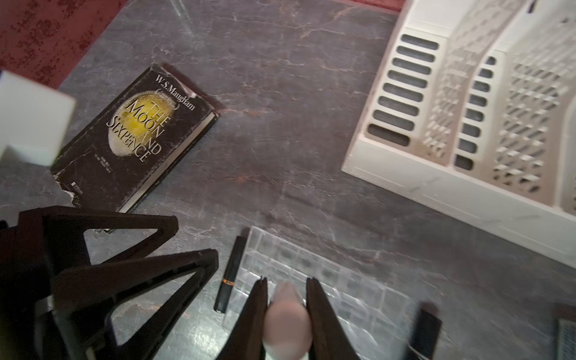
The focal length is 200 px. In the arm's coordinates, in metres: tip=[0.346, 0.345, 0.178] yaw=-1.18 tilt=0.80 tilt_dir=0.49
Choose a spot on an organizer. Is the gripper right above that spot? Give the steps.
Organizer: at (358, 280)
Where the gripper would land: (285, 291)
Offset right in the picture: about 0.069 m
Offset up in the picture: about -0.012 m, after correcting for the viewing angle (in raw pixels, the point is above the landing spot)
Picture right, in the arm's axes = (cos(yaw), sin(yaw)) = (cos(-1.18), sin(-1.18)) = (0.381, -0.925)
Picture up, in the arm's axes = (-sin(yaw), cos(yaw)) = (0.925, 0.381)
Move = offset right * picture right + offset up * picture up = 0.069 * (0.381, -0.925) + (-0.012) * (0.925, 0.381) = (0.015, -0.068) m
Target = tip + move = (0.346, 0.345) + (0.015, -0.068) = (0.361, 0.277) m
Distance to move = sqrt(0.015^2 + (-0.068)^2) = 0.070 m
Lined up (within 0.02 m)? 0.070 >= 0.02, so no
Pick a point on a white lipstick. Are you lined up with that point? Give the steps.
White lipstick: at (288, 312)
Where the gripper would land: (285, 291)
Offset right in the picture: about 0.003 m
Offset up in the picture: about -0.002 m
Picture right, in the arm's axes = (cos(yaw), sin(yaw)) = (cos(-1.18), sin(-1.18)) = (0.381, -0.925)
Picture up, in the arm's axes = (-sin(yaw), cos(yaw)) = (0.925, 0.381)
Move = offset right * picture right + offset up * picture up = 0.003 * (0.381, -0.925) + (-0.002) * (0.925, 0.381) = (-0.001, -0.004) m
Target = tip + move = (0.346, 0.345) + (-0.001, -0.004) = (0.345, 0.341) m
Distance to move = sqrt((-0.001)^2 + (-0.004)^2) = 0.004 m
Lined up (within 0.02 m)? 0.004 < 0.02, so yes
